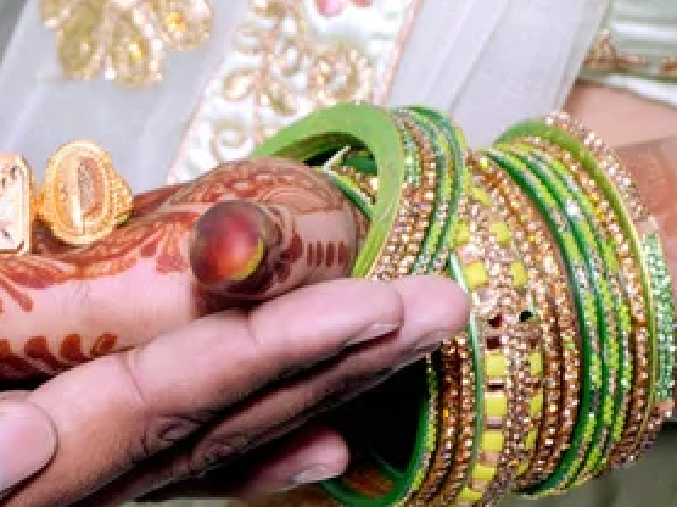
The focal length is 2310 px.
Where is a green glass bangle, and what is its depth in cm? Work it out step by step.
Position in the image: (617, 291)
Edge pixels: (583, 149), (624, 454)
Size in the image = √((624 − 583)² + (454 − 149)²) = 308 px
Actual size ≈ 6.4 cm
Distance = focal length × actual size / size in the image = 2310 × 6.4 / 308 = 48.0 cm
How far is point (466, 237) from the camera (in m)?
0.476
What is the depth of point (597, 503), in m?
0.547
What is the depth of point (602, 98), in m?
0.565
